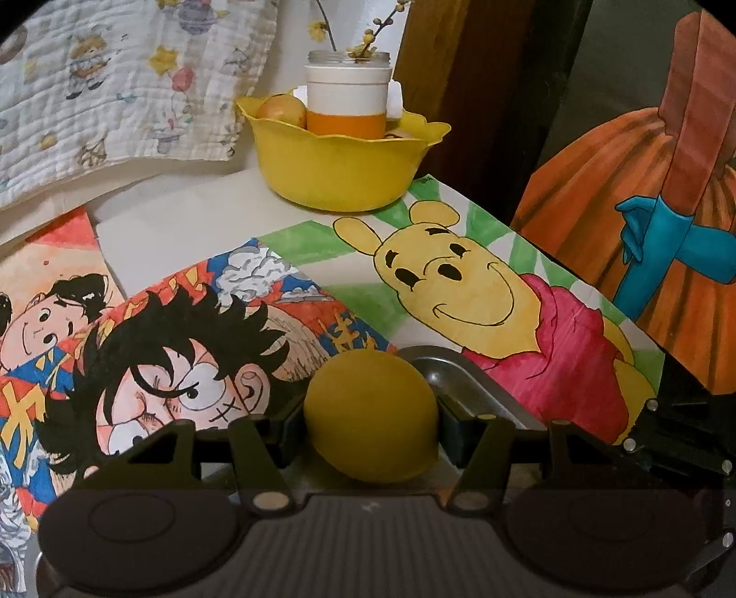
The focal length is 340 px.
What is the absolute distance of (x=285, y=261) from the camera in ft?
0.86

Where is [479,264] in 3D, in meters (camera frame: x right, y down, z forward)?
(0.107, -0.054, 0.325)

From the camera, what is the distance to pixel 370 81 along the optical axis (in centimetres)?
24.9

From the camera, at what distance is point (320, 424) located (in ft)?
0.40

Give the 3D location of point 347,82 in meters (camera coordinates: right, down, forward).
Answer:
(-0.021, -0.207, 0.245)

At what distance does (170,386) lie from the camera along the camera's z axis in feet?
0.57

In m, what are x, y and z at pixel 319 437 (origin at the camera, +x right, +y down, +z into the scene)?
(-0.020, 0.045, 0.122)

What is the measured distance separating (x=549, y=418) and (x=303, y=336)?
18.3 centimetres

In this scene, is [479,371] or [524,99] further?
[524,99]

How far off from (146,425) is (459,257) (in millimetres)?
299

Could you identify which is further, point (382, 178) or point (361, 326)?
point (382, 178)

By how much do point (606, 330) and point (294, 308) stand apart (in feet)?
1.00

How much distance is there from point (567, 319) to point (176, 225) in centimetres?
38.9

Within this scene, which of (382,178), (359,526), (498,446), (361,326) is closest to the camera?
(359,526)

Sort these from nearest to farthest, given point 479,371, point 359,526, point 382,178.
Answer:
point 359,526
point 479,371
point 382,178

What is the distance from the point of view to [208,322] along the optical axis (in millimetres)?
213

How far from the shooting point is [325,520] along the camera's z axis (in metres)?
0.05

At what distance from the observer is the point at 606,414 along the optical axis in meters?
0.23

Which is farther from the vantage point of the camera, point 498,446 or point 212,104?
point 212,104

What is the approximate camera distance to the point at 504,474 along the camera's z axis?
6.8cm

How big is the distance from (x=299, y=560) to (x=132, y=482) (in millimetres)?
44

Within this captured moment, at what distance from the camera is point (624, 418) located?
225 mm

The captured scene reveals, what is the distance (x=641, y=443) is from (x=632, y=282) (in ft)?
1.59
